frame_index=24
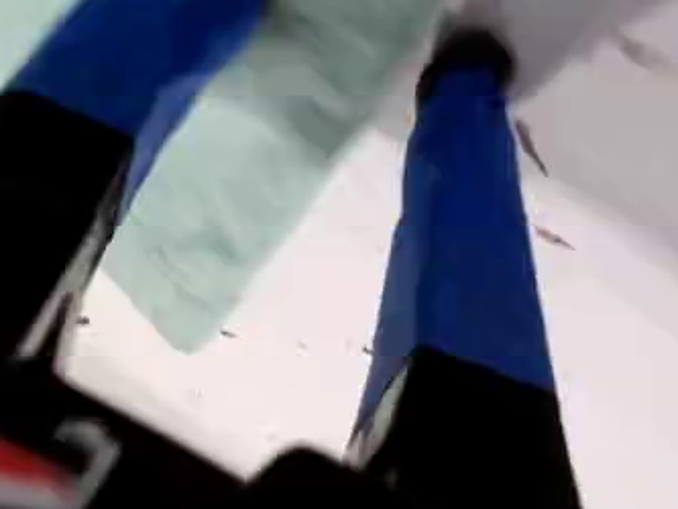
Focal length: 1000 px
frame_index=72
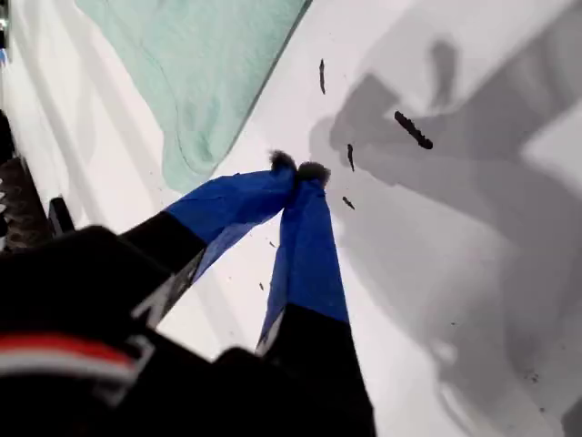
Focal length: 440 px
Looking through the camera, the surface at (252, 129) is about 18cm away.
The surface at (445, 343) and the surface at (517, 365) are 2cm apart.
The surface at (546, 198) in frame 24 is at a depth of 16cm.
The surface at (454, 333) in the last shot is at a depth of 13cm.
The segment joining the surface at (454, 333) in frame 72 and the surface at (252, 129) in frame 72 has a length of 10cm.
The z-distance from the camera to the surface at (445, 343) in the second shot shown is 14cm.
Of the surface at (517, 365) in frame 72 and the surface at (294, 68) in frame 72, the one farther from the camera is the surface at (294, 68) in frame 72.
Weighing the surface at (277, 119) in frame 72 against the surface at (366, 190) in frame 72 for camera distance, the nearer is the surface at (366, 190) in frame 72.
